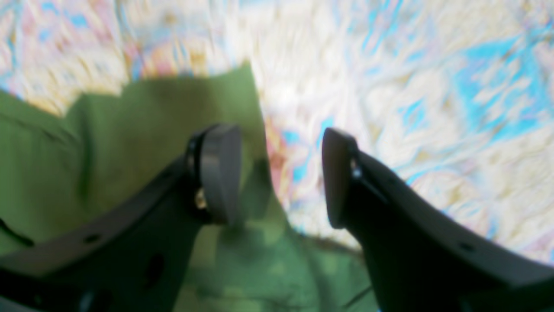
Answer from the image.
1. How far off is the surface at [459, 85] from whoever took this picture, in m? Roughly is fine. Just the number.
0.20
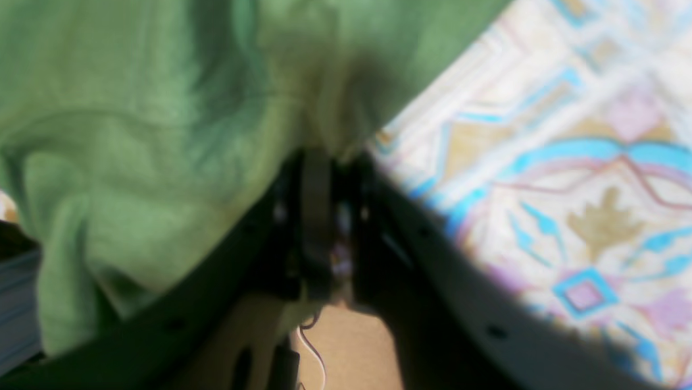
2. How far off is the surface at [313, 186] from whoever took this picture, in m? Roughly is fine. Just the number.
0.09
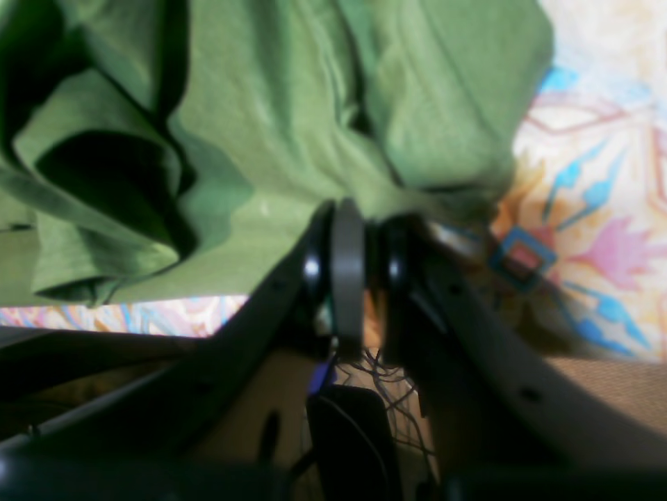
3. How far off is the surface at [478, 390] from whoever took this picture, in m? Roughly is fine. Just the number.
0.06
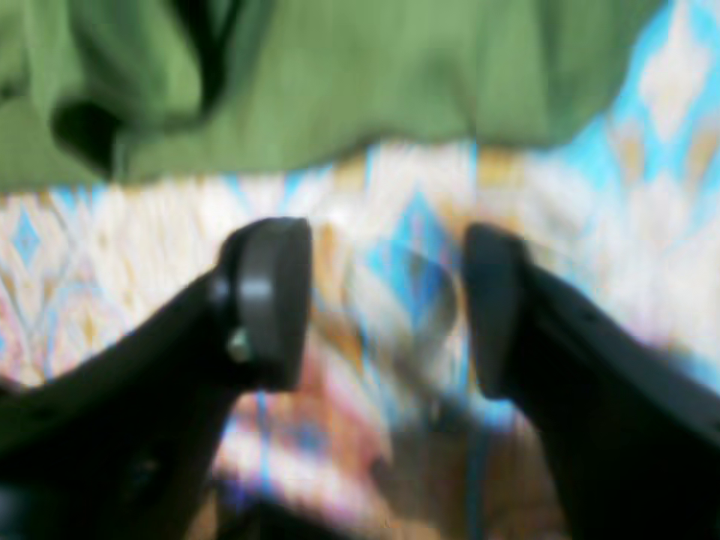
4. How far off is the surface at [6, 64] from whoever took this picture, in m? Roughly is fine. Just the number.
0.21
